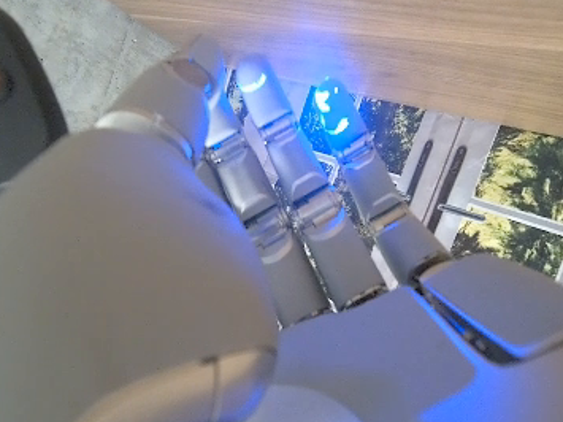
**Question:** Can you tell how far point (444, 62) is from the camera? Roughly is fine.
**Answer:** 35 cm

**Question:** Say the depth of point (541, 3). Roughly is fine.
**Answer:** 23 cm

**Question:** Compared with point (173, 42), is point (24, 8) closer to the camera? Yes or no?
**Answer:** Yes

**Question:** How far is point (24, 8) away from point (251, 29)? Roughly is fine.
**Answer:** 44 cm

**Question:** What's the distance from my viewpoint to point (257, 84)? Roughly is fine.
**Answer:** 14 cm

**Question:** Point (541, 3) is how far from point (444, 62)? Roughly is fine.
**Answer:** 13 cm

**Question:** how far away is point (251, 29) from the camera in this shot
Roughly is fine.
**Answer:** 51 cm

